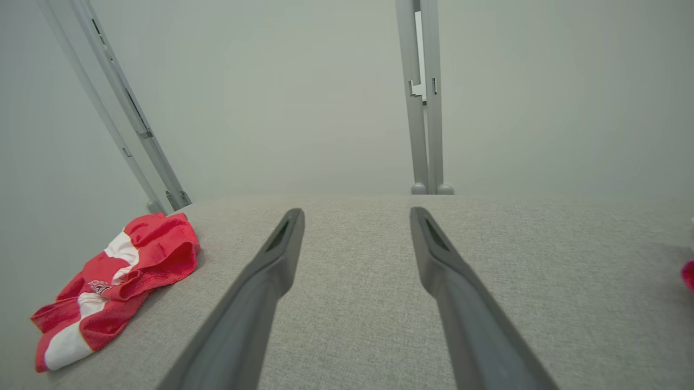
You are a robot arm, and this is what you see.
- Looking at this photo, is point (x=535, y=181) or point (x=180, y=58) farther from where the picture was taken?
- point (x=180, y=58)
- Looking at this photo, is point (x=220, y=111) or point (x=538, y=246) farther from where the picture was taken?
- point (x=220, y=111)
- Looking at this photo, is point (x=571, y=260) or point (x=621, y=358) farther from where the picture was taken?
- point (x=571, y=260)
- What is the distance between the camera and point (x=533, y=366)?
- 5.4 centimeters
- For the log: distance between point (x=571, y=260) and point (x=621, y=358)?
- 9.7 centimeters
